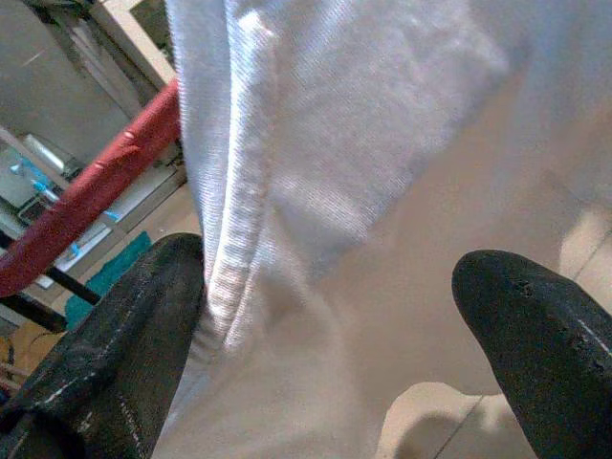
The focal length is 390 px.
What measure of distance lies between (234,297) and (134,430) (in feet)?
0.103

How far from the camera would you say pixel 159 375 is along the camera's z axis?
7.0 cm

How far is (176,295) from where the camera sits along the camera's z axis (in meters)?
0.077

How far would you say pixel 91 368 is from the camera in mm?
56

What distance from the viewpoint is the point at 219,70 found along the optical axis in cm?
7.8

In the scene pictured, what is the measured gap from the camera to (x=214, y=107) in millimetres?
80

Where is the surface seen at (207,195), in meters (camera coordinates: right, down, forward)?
(-0.022, -0.007, 0.087)

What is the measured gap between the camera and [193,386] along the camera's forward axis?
9.8 cm

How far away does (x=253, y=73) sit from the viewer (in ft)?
0.246

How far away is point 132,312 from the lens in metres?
0.065

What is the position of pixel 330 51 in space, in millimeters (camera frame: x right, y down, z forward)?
(6, -41, 91)

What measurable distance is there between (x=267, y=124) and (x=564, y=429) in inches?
2.95

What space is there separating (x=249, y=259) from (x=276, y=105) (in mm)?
34

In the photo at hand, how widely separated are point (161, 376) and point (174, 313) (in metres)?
0.012

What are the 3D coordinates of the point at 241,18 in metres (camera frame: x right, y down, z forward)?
(-0.012, -0.039, 0.073)

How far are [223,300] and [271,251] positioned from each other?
0.052 feet

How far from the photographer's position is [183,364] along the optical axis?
0.265 ft

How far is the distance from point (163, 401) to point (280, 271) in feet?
0.124
